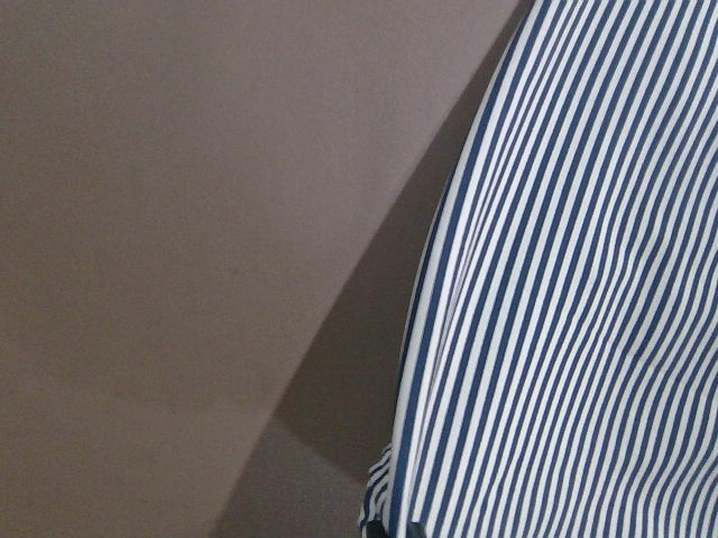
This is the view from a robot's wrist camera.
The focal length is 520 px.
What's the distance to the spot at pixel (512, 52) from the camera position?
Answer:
Approximately 21.4 cm.
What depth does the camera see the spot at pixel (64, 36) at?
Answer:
Approximately 18.5 cm.
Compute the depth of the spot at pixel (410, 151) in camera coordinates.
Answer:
Approximately 20.8 cm.
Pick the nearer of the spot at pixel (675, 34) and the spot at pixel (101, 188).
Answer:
The spot at pixel (101, 188).
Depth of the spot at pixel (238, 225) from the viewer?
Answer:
Approximately 19.6 cm.
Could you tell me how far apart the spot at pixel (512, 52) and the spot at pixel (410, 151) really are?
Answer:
Approximately 6.0 cm.
